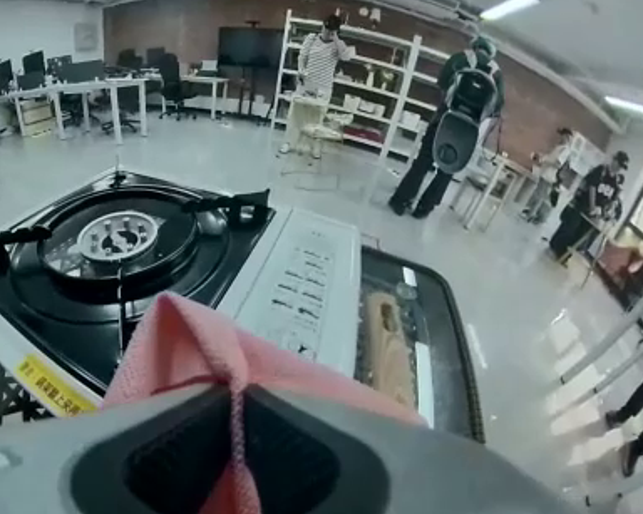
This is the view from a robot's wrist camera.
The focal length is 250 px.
measured depth of point column 305, row 178: 2.43 m.
measured depth of point column 34, row 191: 1.14 m.
measured depth of point column 297, row 305: 0.16 m.
measured depth of point column 191, row 72: 3.80 m.
